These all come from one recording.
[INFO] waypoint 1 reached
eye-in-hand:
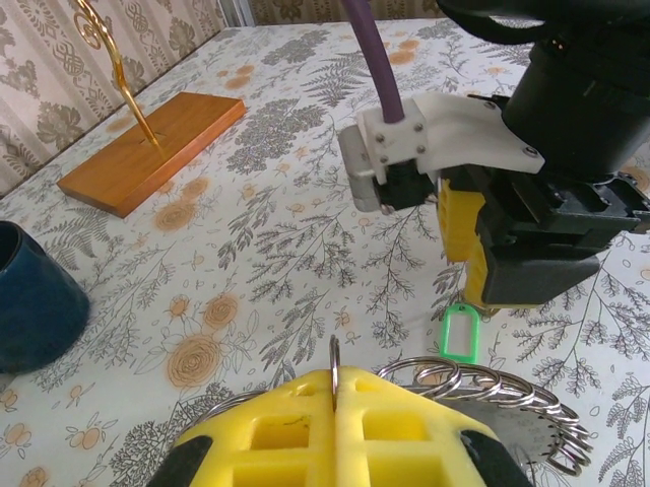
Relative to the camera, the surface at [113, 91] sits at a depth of 61.2 cm.
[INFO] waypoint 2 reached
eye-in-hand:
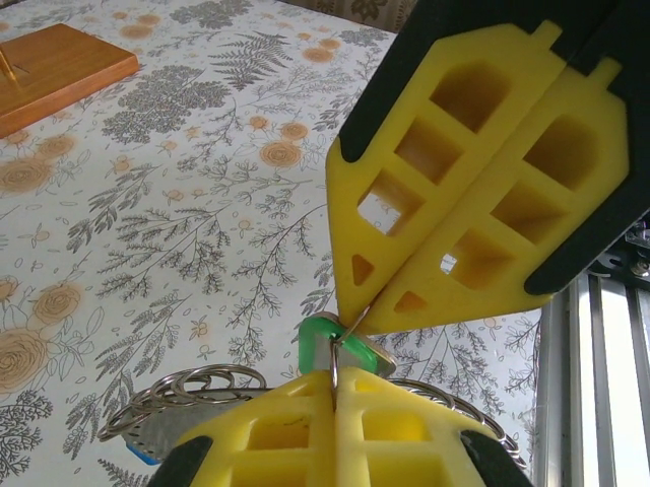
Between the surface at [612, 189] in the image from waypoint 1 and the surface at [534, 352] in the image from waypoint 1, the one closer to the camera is the surface at [612, 189] in the image from waypoint 1.
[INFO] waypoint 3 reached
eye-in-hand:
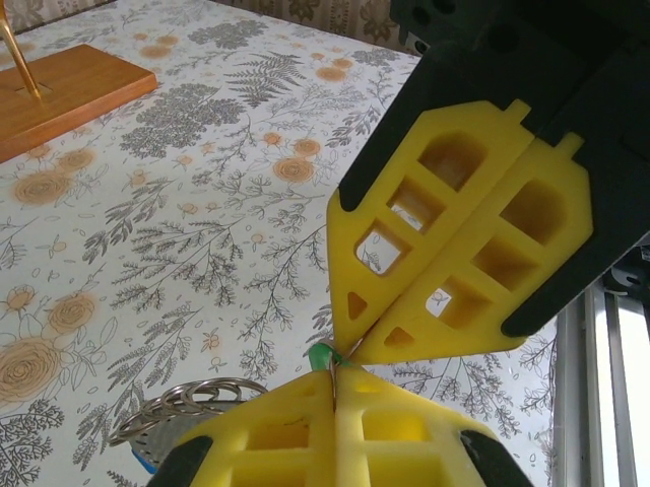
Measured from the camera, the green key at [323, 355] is 9.8 cm away.
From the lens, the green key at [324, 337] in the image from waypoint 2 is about 9.4 cm away.
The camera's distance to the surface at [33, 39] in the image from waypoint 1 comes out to 50.5 cm.
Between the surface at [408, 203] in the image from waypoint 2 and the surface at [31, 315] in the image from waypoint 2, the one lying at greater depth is the surface at [31, 315] in the image from waypoint 2.
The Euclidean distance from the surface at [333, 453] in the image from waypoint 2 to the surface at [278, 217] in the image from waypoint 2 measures 27.9 cm.
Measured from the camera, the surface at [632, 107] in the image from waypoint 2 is 6.2 cm away.
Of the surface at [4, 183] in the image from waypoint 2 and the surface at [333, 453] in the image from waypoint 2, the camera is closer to the surface at [333, 453] in the image from waypoint 2.
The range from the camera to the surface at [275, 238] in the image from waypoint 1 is 34.8 cm.
